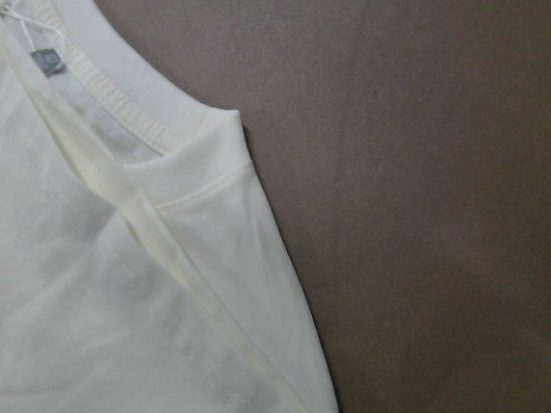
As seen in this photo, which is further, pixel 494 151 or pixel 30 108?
pixel 30 108

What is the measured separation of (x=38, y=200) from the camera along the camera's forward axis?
0.636 feet

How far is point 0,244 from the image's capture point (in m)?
0.195

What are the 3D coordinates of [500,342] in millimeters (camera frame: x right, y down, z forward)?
(79, 48, 158)

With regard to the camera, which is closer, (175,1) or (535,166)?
(535,166)

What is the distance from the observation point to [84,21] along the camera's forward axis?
207 millimetres

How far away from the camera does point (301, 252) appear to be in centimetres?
17.5

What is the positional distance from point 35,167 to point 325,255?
0.437 feet

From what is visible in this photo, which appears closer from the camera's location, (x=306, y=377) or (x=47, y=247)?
(x=306, y=377)

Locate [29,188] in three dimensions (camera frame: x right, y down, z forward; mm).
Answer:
(-109, -8, 195)

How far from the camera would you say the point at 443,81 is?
17.6cm

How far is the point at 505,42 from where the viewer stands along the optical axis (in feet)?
0.573

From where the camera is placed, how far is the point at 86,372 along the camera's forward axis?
0.587 feet

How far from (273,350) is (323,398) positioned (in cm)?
2.4

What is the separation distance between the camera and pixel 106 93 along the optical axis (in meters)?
0.197

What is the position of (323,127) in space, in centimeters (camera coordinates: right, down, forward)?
(1.9, -3.2, 18.1)

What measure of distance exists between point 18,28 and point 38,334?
0.472 feet

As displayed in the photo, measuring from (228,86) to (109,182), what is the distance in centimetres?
6.6

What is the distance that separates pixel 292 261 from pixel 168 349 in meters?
0.060

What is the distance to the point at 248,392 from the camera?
0.166 metres

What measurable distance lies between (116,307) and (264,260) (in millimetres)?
64
